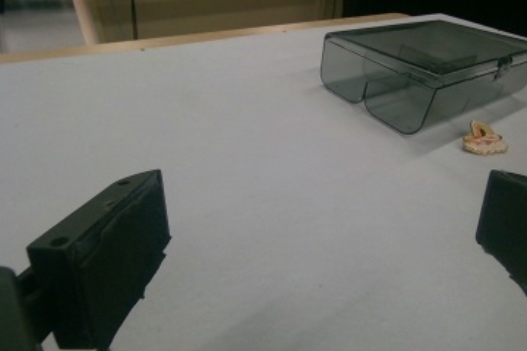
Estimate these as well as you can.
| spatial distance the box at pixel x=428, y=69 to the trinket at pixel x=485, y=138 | 78 millimetres |
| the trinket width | 28 millimetres |
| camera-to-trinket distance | 252 millimetres |
